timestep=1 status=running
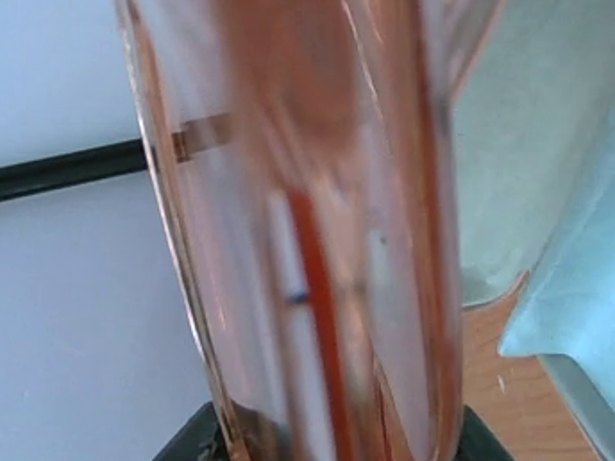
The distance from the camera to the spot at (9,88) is 0.639 meters.
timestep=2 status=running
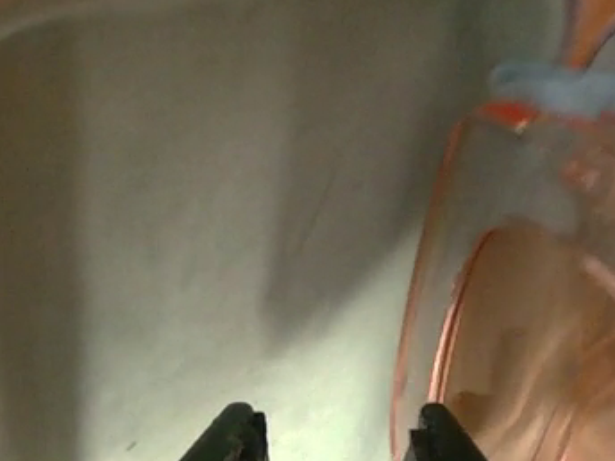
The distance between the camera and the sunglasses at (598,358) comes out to 0.093 meters.
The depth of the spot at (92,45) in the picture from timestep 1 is 0.617 meters.
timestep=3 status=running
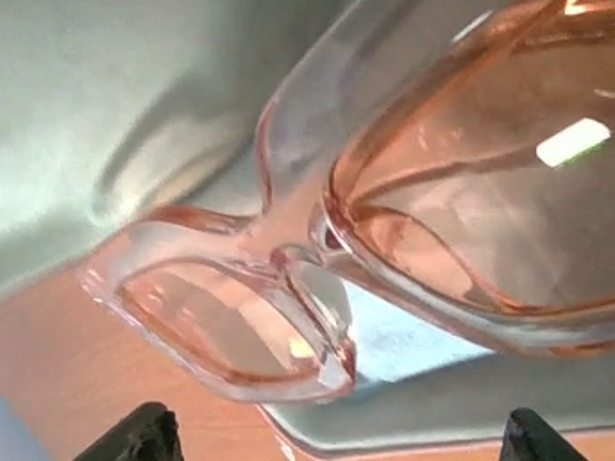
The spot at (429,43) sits 0.093 meters from the camera.
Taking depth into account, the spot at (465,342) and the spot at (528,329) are 0.015 meters apart.
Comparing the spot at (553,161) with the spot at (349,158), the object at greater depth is the spot at (349,158).
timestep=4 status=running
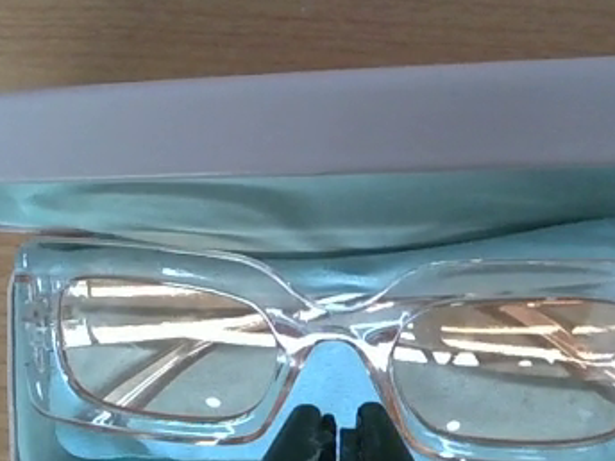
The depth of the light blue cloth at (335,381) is 0.149 meters.
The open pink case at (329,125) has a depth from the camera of 0.091 meters.
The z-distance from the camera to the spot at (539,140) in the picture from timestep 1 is 0.174 meters.
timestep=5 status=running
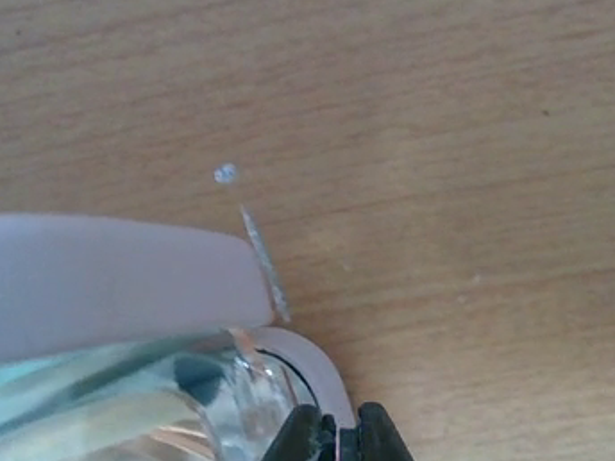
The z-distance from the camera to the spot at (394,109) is 0.128 meters.
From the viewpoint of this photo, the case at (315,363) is 0.130 meters away.
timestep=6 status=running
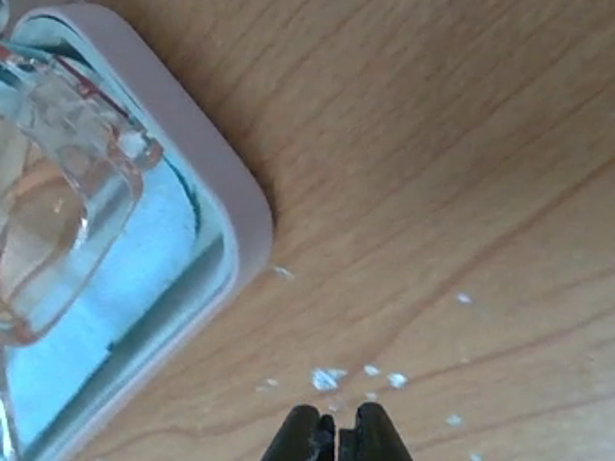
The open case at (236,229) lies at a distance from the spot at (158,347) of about 0.042 meters.
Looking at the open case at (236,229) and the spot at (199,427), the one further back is the spot at (199,427).
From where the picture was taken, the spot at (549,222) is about 0.109 meters away.
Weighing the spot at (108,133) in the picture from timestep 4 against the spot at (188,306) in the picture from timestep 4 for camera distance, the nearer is the spot at (108,133) in the picture from timestep 4.
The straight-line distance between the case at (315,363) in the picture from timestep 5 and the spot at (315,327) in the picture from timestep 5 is 0.008 meters.
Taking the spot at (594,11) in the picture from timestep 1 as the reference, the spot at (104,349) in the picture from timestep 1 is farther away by 0.606 meters.
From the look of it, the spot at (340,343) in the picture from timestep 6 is 0.141 meters from the camera.
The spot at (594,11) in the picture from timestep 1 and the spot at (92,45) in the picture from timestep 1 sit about 0.549 meters from each other.
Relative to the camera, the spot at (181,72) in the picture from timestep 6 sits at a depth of 0.140 meters.
